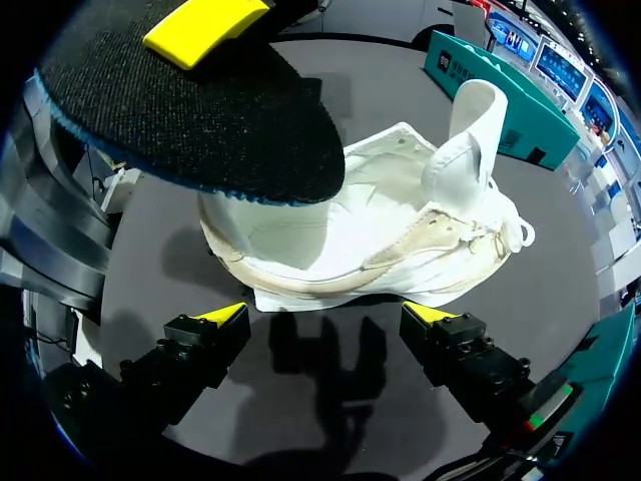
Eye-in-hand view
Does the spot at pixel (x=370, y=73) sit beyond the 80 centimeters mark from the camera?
no
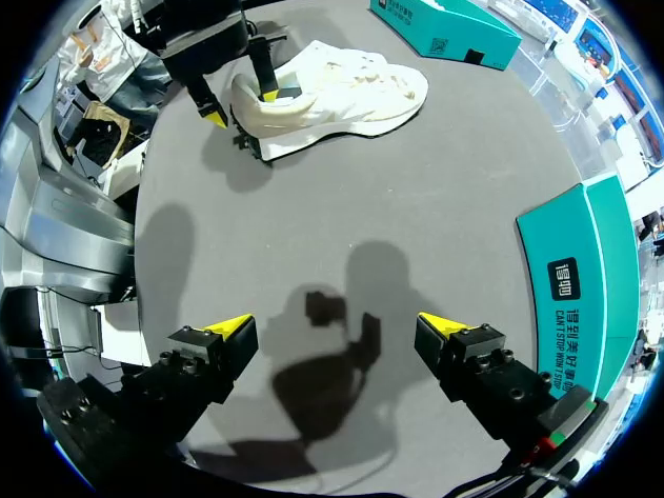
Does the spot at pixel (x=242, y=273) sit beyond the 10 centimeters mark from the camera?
yes
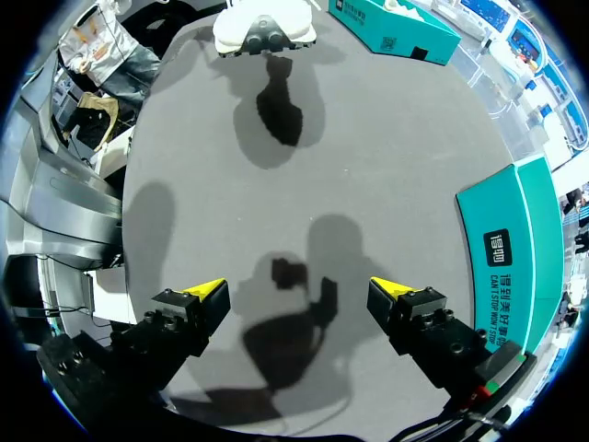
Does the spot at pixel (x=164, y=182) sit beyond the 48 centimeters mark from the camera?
no
